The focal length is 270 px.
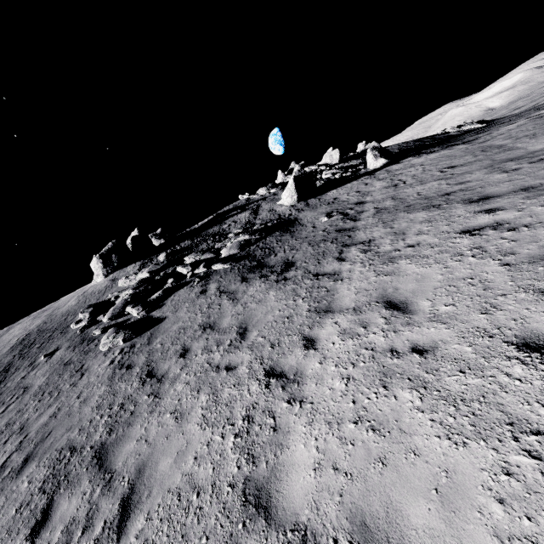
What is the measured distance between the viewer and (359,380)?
14.3ft

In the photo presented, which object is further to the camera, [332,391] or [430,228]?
[430,228]

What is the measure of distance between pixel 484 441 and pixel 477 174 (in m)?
11.0

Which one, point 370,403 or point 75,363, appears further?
point 75,363

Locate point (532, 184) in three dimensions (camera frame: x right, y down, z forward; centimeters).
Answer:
(697, -233, 727)

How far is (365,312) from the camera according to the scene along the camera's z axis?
231 inches

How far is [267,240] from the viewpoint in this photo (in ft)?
50.1

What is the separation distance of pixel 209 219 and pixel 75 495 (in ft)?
73.7

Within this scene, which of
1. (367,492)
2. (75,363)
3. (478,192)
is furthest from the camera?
(75,363)

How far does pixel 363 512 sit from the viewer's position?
9.24ft

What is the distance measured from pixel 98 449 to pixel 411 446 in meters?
6.34

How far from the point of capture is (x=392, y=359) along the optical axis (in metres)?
4.37

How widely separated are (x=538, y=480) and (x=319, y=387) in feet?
9.09

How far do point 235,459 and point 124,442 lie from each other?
3.11 metres

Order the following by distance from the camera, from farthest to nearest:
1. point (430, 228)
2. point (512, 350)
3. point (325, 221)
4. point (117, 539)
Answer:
point (325, 221)
point (430, 228)
point (117, 539)
point (512, 350)

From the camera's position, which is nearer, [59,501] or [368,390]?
[368,390]

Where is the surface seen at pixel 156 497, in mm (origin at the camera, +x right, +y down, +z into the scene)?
(-1805, 3536, 4262)

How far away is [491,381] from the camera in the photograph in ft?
10.7

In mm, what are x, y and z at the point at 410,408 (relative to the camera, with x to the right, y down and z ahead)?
(1783, 1761, 3512)

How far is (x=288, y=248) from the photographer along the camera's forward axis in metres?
12.9

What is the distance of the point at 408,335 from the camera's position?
463 cm

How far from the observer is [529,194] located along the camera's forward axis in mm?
6848

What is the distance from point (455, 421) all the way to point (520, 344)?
1.38 m
